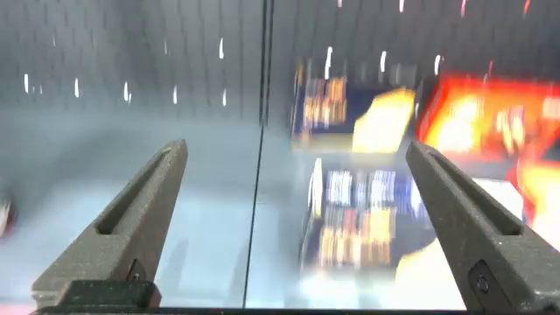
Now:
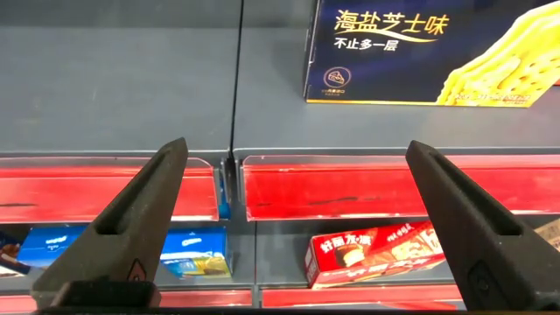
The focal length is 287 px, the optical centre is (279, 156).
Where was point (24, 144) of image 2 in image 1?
hidden
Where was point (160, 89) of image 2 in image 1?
[198, 250]
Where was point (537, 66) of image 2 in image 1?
hidden
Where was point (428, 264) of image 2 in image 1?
out of view
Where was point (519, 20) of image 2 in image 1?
hidden
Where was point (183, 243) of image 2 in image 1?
out of view
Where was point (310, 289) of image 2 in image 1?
out of view
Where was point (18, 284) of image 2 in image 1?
out of view
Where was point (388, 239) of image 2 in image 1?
out of view
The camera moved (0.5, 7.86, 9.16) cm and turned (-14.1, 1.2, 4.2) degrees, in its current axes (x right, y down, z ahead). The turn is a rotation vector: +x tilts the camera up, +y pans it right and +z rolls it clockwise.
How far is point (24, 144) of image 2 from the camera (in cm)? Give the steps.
Same point in image 1: hidden, so can't triangulate
Estimated depth: about 18.3 cm
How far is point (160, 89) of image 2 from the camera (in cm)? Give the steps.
Same point in image 1: (198, 250)
Lens distortion: small
Corrected for the turn = (198, 250) rotated by (14.1, -1.2, -4.2) degrees = (200, 182)
Disparity in y = 182 - 89 = 93 px
Pixels from centre = 182 - 156 = 26 px
Depth = (focal length * move down - pixels from centre * move ahead) / disparity = (287 * 7.86 - 26 * 9.16) / 93 = (2255.82 - 238.16) / 93 = 2017.66 / 93 = 21.7 cm
